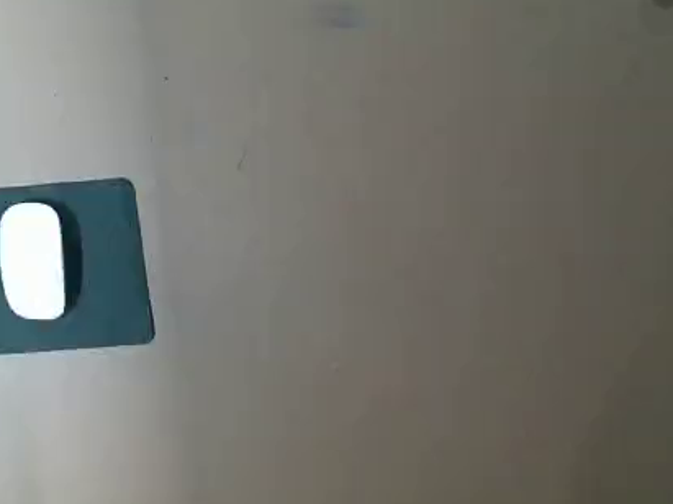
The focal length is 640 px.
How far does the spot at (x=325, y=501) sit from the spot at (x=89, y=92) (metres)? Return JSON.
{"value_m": 0.473}
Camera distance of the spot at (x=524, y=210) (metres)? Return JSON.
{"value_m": 0.623}
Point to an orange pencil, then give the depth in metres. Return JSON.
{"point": null, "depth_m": null}
